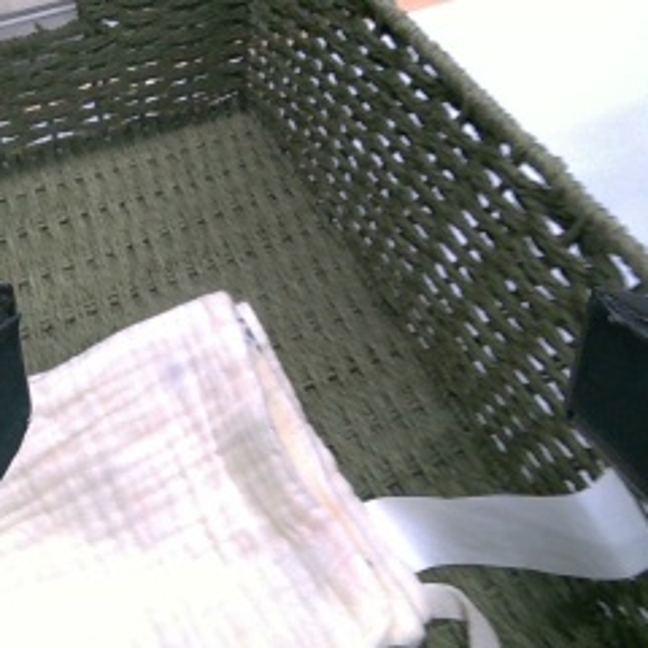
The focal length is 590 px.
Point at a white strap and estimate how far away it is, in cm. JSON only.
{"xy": [511, 530], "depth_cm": 18.6}
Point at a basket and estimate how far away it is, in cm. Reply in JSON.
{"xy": [441, 203], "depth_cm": 21.0}
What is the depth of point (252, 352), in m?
0.223
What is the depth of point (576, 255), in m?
0.163
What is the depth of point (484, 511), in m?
0.189
